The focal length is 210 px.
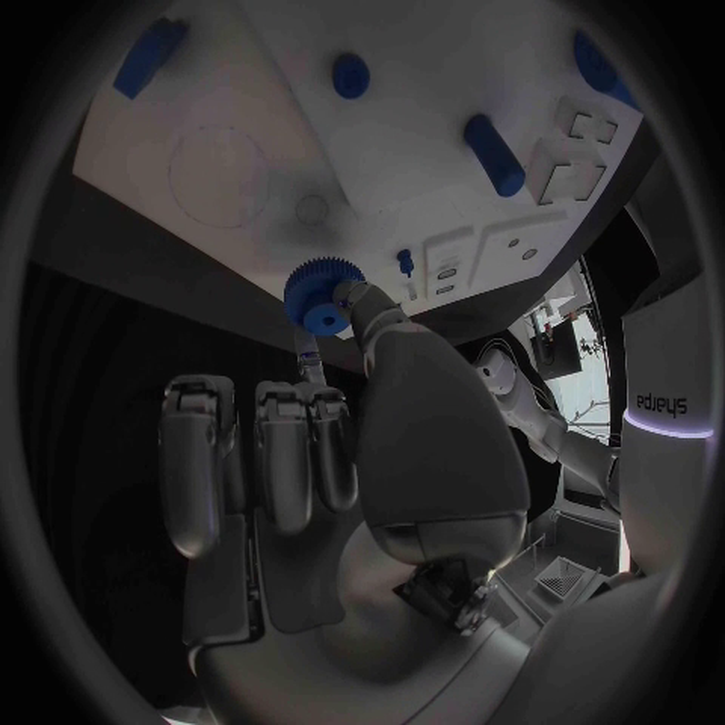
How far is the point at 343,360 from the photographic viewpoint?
555mm

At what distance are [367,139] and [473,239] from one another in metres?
0.148

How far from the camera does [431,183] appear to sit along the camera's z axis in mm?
102

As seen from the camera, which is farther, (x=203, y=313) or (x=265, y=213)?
(x=203, y=313)

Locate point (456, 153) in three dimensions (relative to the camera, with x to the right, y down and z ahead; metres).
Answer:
(0.057, -0.095, 0.084)

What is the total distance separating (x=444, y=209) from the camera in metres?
0.140

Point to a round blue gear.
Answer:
[317,295]

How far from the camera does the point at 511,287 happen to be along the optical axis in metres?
0.303

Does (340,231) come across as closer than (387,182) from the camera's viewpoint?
No

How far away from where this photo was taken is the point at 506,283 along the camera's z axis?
27.3cm

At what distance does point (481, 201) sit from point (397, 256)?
8.9 centimetres

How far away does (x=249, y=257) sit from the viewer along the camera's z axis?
5.80 inches

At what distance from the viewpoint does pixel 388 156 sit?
3.38 inches

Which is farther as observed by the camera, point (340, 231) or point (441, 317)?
point (441, 317)

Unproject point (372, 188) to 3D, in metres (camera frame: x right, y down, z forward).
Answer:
(0.009, -0.083, 0.104)

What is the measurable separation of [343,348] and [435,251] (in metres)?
0.305

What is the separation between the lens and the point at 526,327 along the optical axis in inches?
51.96

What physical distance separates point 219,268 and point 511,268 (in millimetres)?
350
